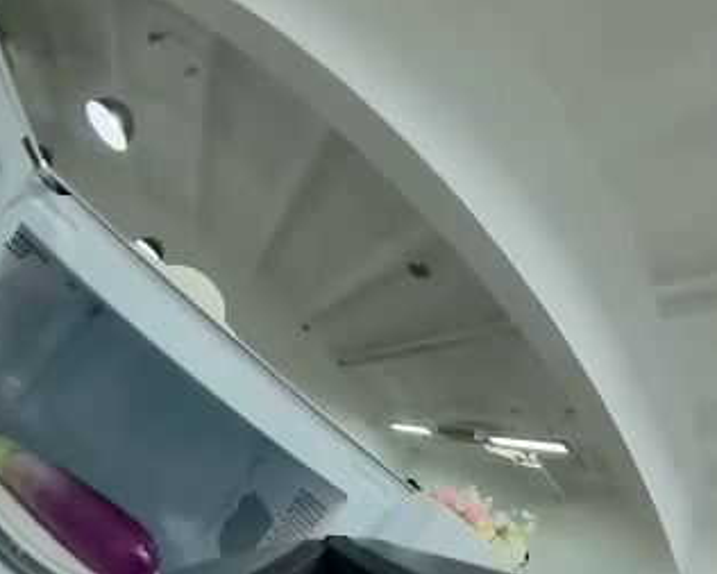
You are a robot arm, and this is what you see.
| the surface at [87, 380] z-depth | 0.32 meters |
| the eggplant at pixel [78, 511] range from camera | 0.15 meters |
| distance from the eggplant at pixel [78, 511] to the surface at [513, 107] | 2.37 meters |
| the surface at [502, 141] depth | 1.80 meters |
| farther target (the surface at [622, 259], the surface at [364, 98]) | the surface at [622, 259] |
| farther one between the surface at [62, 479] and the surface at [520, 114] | the surface at [520, 114] |
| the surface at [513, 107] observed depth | 1.89 meters |
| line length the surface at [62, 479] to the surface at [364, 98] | 1.50 meters |
